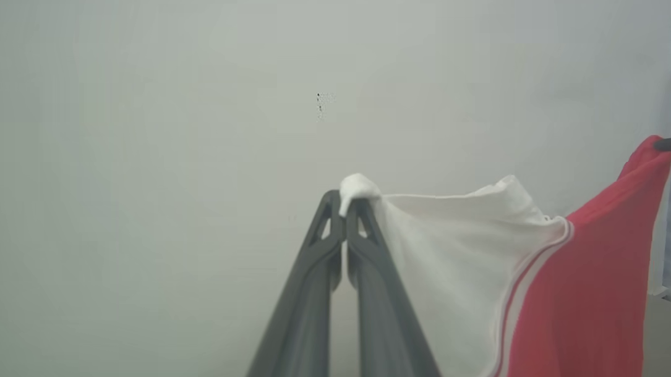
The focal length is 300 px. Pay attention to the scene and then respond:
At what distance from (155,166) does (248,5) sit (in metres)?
0.354

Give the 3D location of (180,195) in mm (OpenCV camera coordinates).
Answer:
(-294, 13, 598)

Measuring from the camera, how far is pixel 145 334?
24.43 inches

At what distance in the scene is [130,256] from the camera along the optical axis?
59.7 centimetres

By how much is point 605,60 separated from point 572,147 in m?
0.255

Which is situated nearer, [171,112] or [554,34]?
[171,112]

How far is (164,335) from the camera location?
2.056 ft

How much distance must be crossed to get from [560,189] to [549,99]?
0.235 meters

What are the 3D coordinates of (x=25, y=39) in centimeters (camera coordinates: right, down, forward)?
(-54.1, -25.8, 52.0)

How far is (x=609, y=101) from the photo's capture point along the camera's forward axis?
74.2 cm

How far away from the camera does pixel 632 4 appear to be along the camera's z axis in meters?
0.720

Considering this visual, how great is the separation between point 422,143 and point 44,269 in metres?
0.779

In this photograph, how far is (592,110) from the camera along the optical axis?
28.98 inches

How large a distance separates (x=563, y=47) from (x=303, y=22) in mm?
648

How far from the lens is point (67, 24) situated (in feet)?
1.733

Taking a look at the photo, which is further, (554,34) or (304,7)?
(554,34)

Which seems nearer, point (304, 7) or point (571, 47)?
point (304, 7)

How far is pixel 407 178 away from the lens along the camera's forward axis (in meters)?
0.672

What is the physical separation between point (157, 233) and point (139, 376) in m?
0.300

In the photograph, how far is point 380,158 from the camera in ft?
2.152

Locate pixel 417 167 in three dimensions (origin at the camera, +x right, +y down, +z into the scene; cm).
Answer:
(18.6, -4.9, 67.2)
